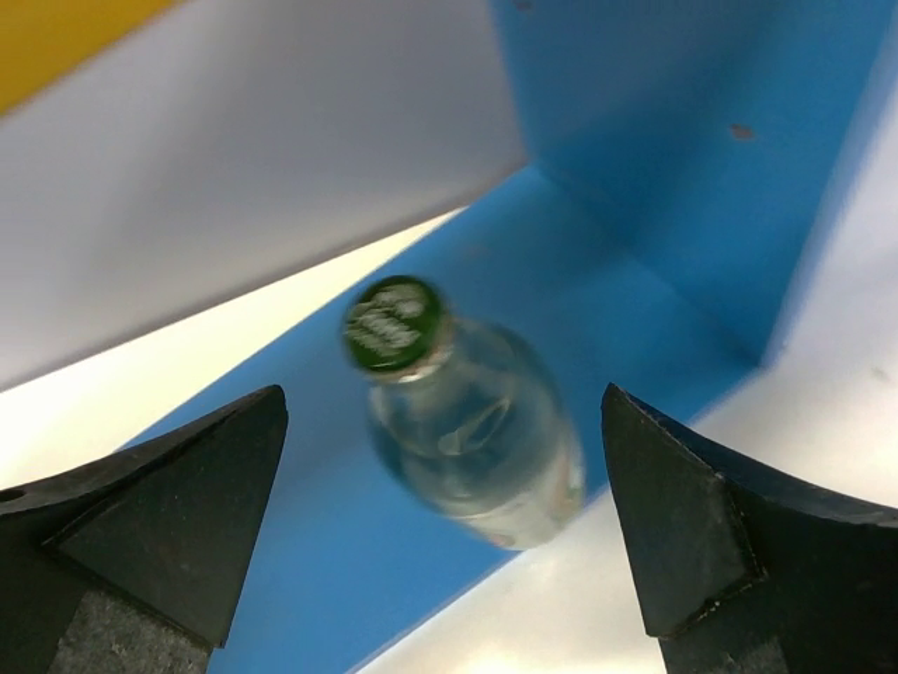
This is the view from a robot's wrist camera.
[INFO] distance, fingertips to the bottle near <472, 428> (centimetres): 1.5
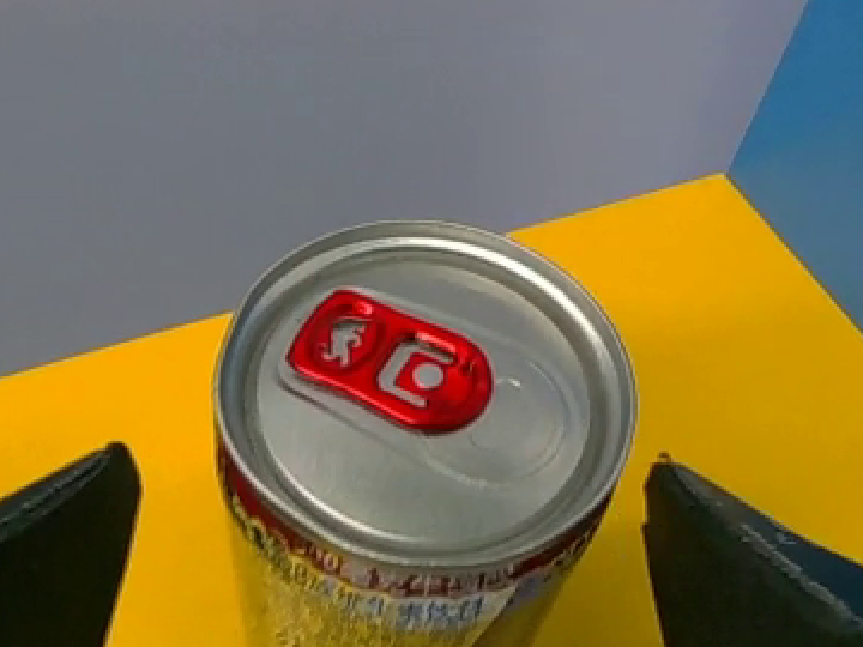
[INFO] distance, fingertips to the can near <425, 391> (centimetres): 4.0
